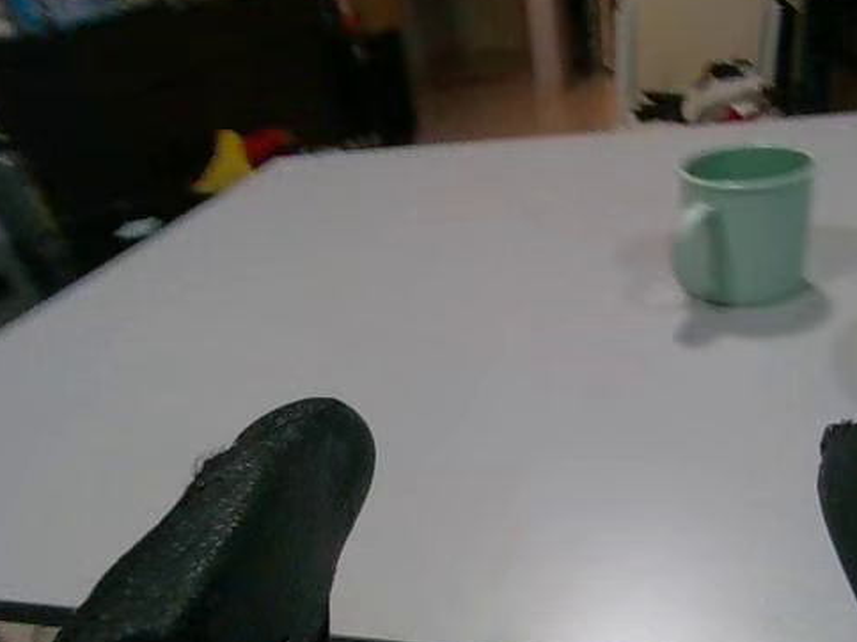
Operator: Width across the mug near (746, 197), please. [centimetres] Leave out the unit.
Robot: 6.8
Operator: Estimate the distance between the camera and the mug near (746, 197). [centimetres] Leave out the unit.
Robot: 37.8
